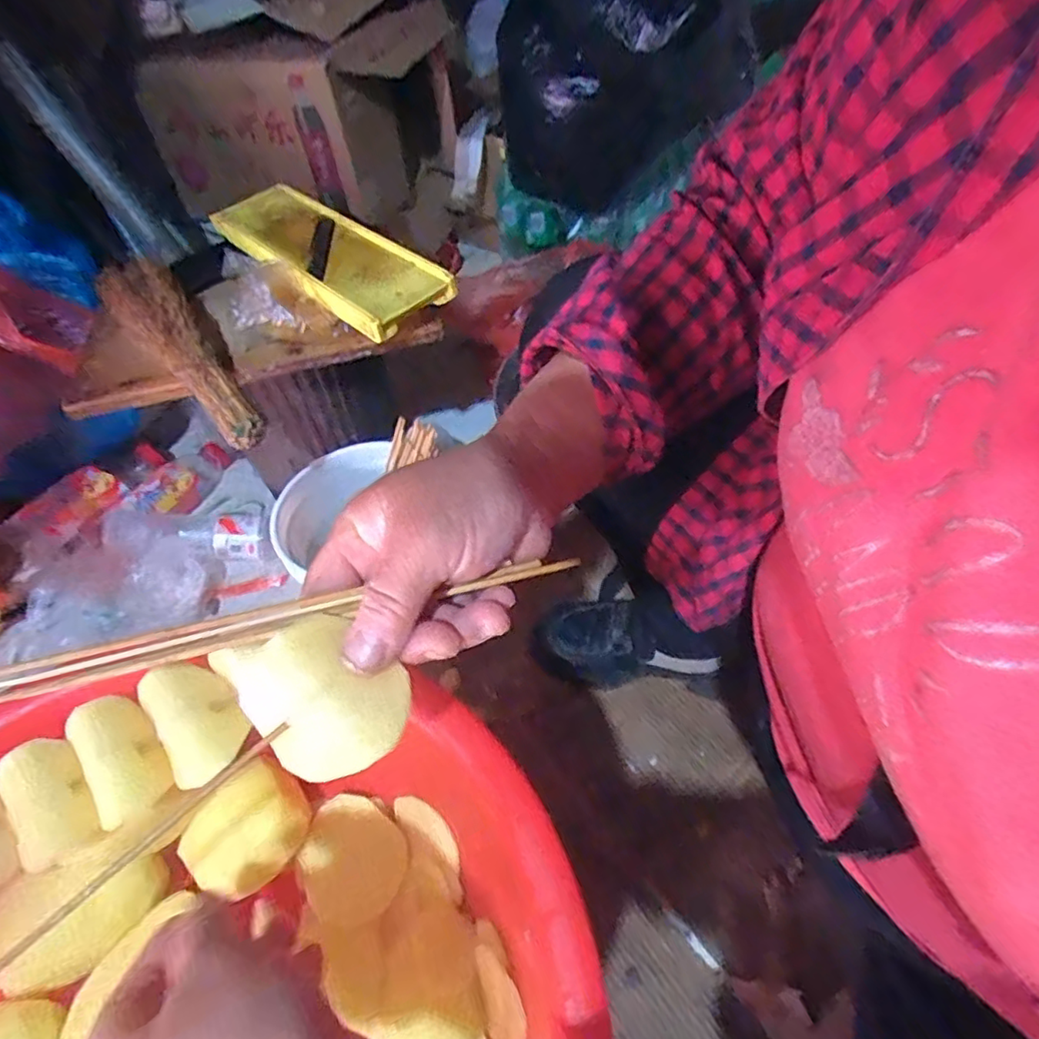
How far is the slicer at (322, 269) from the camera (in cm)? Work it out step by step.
Edge pixels: (210, 217), (456, 294)
Physical span across the view: about 27.5 cm
Apparent span = sqrt((456 - 210)^2 + (294 - 217)^2) = 258 px
Focal length: about 600 px
Distance from the camera = focal length * physical span / apparent span = 600 * 27.5 / 258 = 64.0 cm
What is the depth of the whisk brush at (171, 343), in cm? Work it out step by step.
Edge pixels: (115, 266), (260, 441)
Physical span across the view: about 22.2 cm
Apparent span = sqrt((260 - 115)^2 + (441 - 266)^2) = 227 px
Distance from the camera = focal length * physical span / apparent span = 600 * 22.2 / 227 = 58.7 cm
